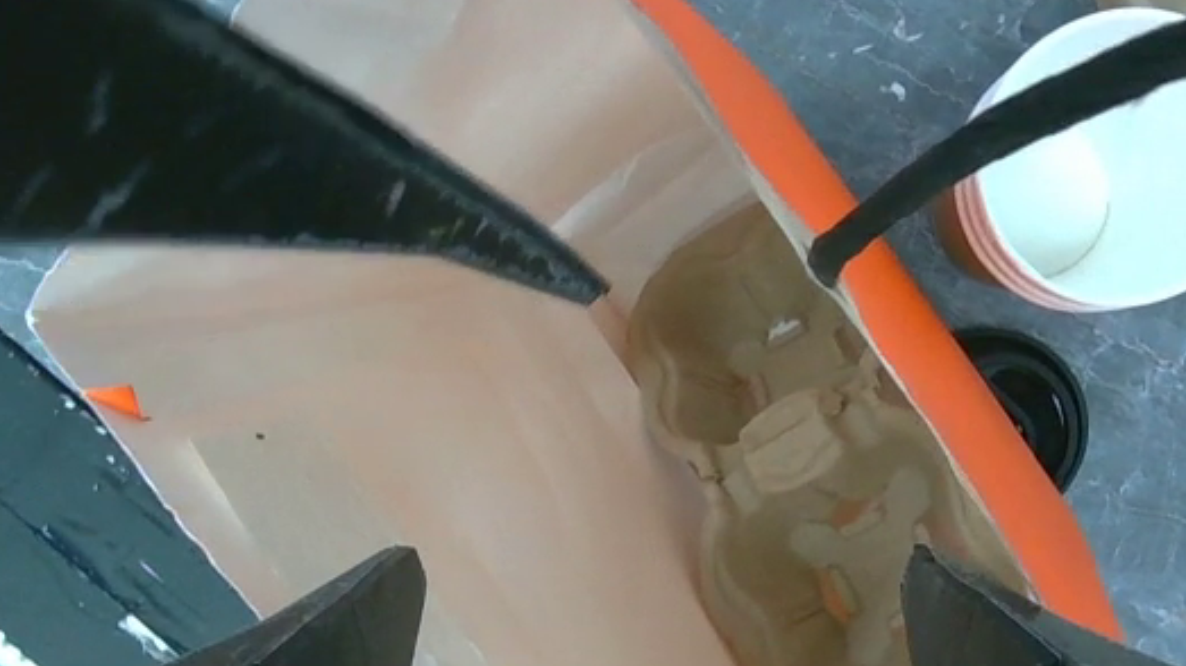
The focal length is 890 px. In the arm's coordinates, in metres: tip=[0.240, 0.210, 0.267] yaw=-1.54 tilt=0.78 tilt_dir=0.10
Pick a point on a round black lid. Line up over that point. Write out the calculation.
Round black lid: at (1037, 390)
Spot straight below the gripper: (701, 445)
Gap right in the picture ≈ 0.143 m
Gap up in the picture ≈ 0.026 m
Picture right, in the arm's axes = (cos(yaw), sin(yaw)) = (cos(-1.54), sin(-1.54)) = (0.031, -1.000)
Picture up, in the arm's axes = (-sin(yaw), cos(yaw)) = (1.000, 0.031)
Move = gap right × picture right + gap up × picture up = 0.143 × (0.031, -1.000) + 0.026 × (1.000, 0.031) = (0.030, -0.142) m
Target = tip + move = (0.240, 0.210) + (0.030, -0.142) = (0.270, 0.068) m
Distance to move = √(0.030² + (-0.142)²) = 0.145 m
Lined up before moving (within 0.02 m)? 0.145 ≥ 0.02, so no
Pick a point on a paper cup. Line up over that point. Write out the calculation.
Paper cup: at (1123, 209)
Spot straight below the gripper: (701, 445)
Gap right in the picture ≈ 0.161 m
Gap up in the picture ≈ 0.094 m
Picture right, in the arm's axes = (cos(yaw), sin(yaw)) = (cos(-1.54), sin(-1.54)) = (0.031, -1.000)
Picture up, in the arm's axes = (-sin(yaw), cos(yaw)) = (1.000, 0.031)
Move = gap right × picture right + gap up × picture up = 0.161 × (0.031, -1.000) + 0.094 × (1.000, 0.031) = (0.099, -0.158) m
Target = tip + move = (0.240, 0.210) + (0.099, -0.158) = (0.339, 0.052) m
Distance to move = √(0.099² + (-0.158)²) = 0.186 m
Lined up before moving (within 0.02 m)? 0.186 ≥ 0.02, so no
